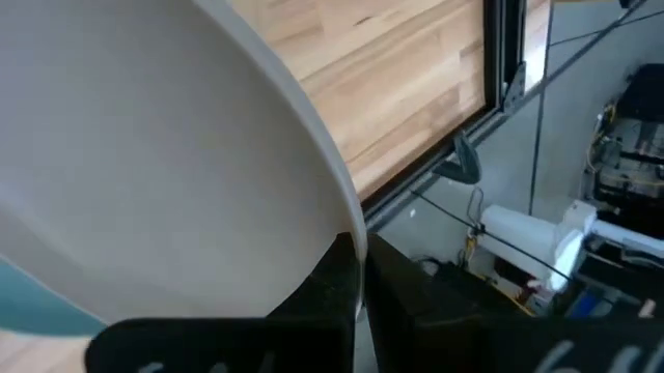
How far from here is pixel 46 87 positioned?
0.105 meters

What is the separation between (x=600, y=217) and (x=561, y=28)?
7.640ft

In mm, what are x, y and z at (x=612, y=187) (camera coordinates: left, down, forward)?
(-2848, -13, 3348)

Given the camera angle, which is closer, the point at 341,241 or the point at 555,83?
the point at 341,241

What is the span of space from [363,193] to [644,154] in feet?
13.218

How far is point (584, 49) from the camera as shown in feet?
7.930

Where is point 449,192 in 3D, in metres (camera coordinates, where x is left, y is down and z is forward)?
(-0.729, 0.023, 2.037)

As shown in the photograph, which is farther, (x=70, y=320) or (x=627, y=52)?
(x=627, y=52)

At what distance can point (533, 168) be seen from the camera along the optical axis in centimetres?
261.4

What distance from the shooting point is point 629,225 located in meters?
3.324

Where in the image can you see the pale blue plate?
(25,295)

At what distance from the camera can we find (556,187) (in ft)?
9.970

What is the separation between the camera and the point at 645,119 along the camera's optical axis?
293.4 cm

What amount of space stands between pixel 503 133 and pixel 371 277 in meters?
2.390

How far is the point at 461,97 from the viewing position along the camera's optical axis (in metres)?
0.483

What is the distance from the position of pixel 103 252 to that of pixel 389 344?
144 mm

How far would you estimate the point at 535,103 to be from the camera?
2.276m

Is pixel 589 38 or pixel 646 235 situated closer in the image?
pixel 589 38
